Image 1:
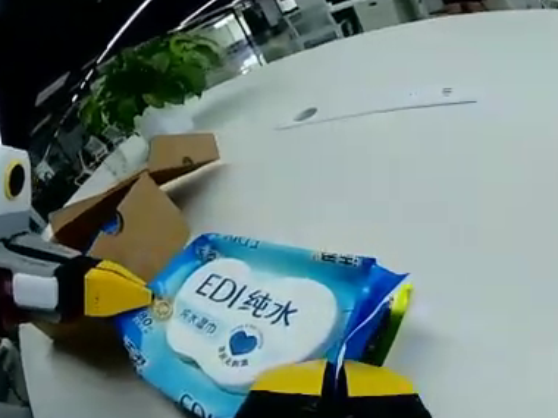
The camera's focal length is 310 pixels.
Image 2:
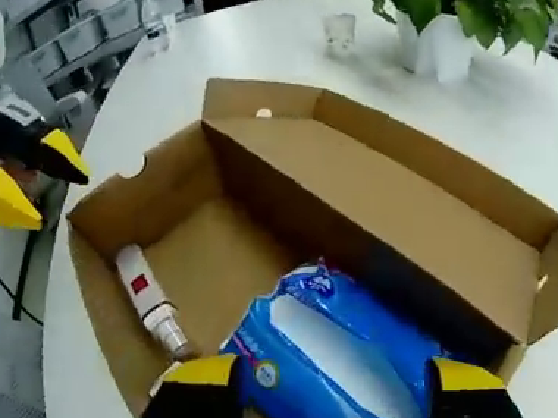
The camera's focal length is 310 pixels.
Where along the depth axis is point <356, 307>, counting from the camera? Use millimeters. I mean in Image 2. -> about 163mm
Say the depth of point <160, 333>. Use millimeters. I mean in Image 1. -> about 169mm
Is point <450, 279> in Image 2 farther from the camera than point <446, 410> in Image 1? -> yes
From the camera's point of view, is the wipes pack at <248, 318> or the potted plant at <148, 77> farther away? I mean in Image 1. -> the potted plant
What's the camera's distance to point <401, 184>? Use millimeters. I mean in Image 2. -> about 242mm
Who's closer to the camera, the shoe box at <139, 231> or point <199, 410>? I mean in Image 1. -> point <199, 410>
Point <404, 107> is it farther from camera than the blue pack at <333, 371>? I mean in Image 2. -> yes
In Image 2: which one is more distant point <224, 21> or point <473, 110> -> point <224, 21>
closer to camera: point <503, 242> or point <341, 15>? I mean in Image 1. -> point <503, 242>
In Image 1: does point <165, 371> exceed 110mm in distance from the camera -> yes
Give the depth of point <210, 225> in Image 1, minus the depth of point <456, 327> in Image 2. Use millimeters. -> 215mm
